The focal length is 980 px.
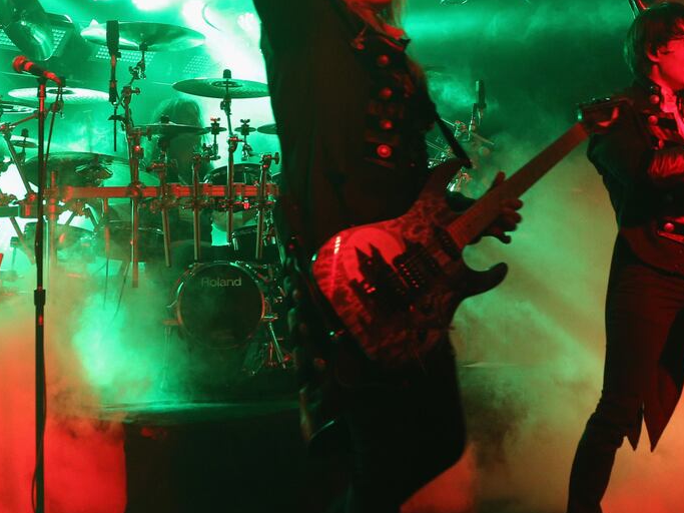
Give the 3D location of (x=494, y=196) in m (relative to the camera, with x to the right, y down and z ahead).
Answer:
(0.39, -0.15, 2.45)

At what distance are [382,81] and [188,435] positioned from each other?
2033mm

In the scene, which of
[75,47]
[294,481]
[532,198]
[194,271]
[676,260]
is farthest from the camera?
[75,47]

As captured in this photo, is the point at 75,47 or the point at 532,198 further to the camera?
the point at 75,47

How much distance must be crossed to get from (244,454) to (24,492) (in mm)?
1048

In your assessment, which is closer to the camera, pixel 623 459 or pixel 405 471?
pixel 405 471

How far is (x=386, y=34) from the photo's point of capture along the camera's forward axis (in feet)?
8.24

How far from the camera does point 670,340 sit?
344 centimetres

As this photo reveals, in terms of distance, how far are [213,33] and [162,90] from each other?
1.41 meters

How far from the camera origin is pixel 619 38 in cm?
853

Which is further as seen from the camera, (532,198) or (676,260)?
(532,198)

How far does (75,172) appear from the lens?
7.67 m

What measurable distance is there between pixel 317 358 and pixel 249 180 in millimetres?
5164

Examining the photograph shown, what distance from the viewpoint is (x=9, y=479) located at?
4511mm

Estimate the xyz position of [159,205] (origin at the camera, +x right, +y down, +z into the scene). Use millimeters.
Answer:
(-1257, -360, 7042)

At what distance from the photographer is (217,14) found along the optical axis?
11763mm

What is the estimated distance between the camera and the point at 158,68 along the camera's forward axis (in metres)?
12.9

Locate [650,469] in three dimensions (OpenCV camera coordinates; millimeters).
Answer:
(1585, 1094, 4949)

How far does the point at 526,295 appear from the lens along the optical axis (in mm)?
7798

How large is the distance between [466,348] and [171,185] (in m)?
2.42

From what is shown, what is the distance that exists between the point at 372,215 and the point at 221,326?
4.16m

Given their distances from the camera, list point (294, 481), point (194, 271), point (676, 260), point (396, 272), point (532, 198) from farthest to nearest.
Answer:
point (532, 198) > point (194, 271) > point (294, 481) > point (676, 260) > point (396, 272)

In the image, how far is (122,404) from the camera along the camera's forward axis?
198 inches
